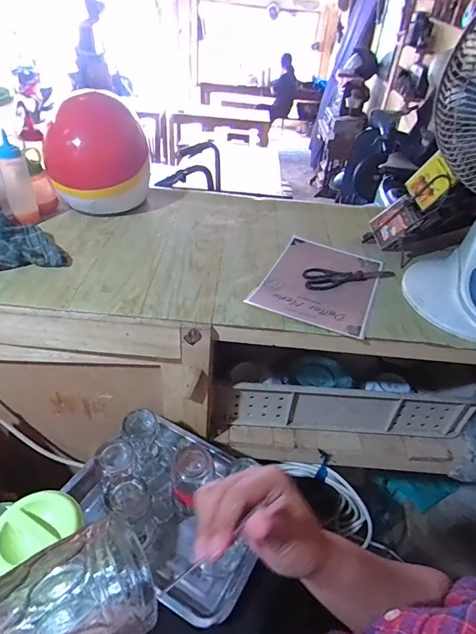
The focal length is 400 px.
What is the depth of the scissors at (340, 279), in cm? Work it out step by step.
Opposite edges: (302, 275), (394, 275)
Actual size across the line of sight ≈ 19.4 cm
Size in the image = 394 - 302 = 92 px
Distance from the camera = focal length · actual size / size in the image = 400 · 19.4 / 92 = 84.3 cm
